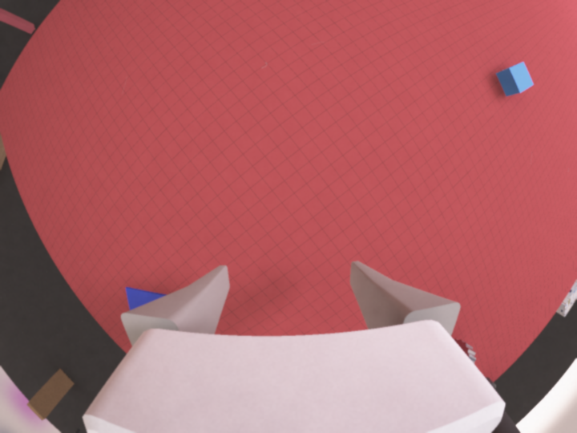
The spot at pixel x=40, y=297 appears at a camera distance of 91.2 centimetres.
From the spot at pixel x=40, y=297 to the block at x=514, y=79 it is 205.1 centimetres.
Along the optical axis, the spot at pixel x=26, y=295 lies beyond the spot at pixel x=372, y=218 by 72.6 centimetres.
